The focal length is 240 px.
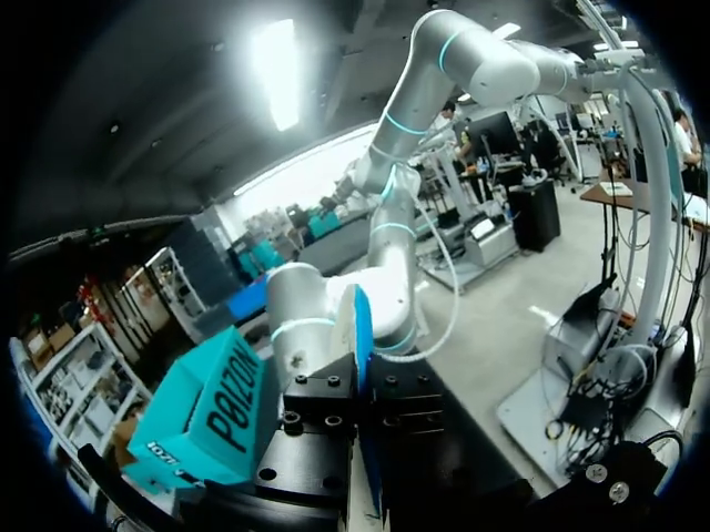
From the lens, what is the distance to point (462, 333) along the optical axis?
4.575 feet

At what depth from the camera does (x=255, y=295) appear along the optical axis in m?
1.364

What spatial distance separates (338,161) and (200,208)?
377.0cm

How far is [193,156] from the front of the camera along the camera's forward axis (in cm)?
321.1

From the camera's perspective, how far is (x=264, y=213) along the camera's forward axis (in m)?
5.333

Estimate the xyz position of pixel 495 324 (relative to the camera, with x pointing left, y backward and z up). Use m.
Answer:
(-0.846, -1.297, -0.327)

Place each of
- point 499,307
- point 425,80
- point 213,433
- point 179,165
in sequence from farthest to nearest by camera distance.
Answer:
point 179,165 → point 499,307 → point 425,80 → point 213,433

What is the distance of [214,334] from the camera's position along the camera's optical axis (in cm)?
134.5

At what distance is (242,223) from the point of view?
5295 millimetres

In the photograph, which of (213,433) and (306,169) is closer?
(213,433)

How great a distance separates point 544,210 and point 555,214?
21.4 centimetres

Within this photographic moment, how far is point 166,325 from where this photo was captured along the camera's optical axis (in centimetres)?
334.9

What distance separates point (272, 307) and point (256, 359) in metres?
0.397

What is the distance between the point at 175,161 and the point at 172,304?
265.5cm

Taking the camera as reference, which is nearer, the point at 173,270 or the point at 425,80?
the point at 425,80

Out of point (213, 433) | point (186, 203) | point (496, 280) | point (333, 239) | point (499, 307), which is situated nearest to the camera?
point (213, 433)

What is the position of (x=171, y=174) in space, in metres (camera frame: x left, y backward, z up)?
(3.834, -3.220, 1.978)

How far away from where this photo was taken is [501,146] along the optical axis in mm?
1530

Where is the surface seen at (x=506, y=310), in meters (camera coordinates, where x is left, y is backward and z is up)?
(-0.963, -1.343, -0.254)

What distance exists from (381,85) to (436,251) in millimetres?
3842

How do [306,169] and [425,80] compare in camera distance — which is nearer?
[425,80]

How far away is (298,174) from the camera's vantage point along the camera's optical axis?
5246 mm

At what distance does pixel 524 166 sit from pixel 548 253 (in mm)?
830
